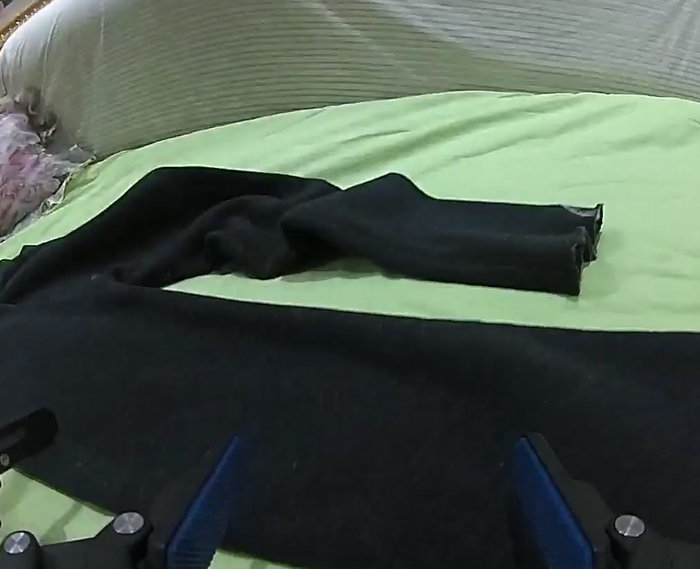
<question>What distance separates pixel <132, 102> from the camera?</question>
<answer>60.0 centimeters</answer>
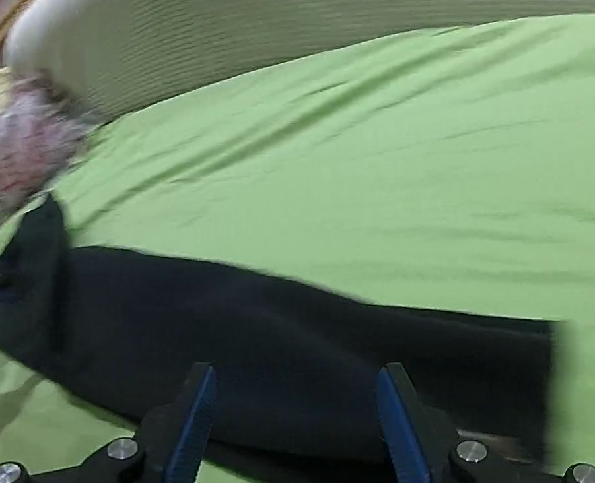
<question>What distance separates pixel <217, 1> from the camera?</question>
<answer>55.5 centimeters</answer>
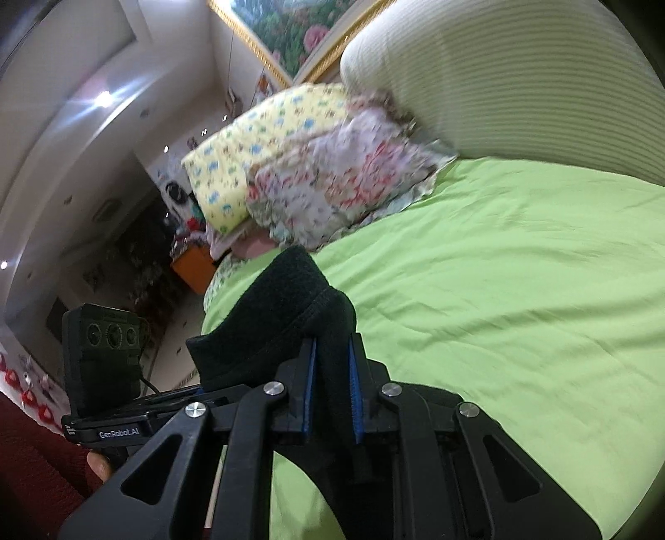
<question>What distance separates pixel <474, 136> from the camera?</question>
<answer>34.5 centimeters</answer>
